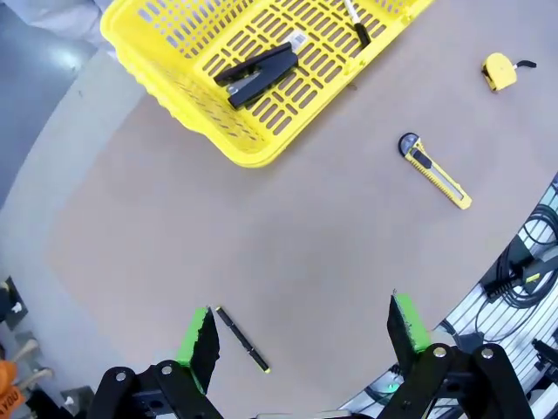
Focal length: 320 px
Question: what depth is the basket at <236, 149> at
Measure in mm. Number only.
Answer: 258

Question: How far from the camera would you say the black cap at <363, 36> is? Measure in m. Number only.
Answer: 0.40

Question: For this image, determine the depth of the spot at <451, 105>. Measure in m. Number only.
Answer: 0.41

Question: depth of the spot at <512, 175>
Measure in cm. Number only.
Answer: 41

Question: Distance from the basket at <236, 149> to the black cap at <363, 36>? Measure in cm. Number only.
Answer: 30

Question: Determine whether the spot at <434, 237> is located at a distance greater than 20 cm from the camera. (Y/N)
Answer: Y.

